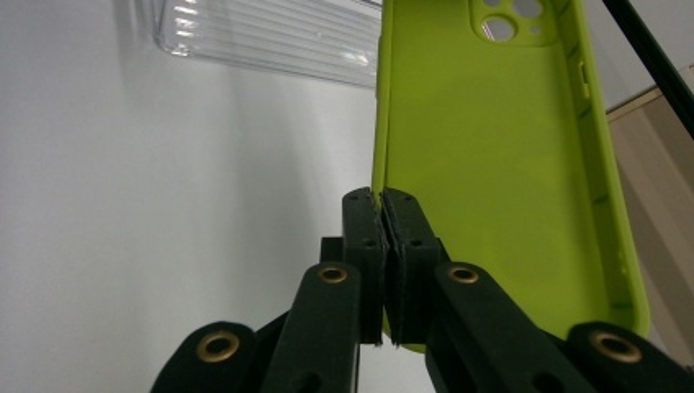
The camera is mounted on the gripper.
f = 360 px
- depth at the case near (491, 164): 124 millimeters
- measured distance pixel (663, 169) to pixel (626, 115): 206 millimeters
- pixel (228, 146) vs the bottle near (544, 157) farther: bottle not found
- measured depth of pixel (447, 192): 119 millimeters
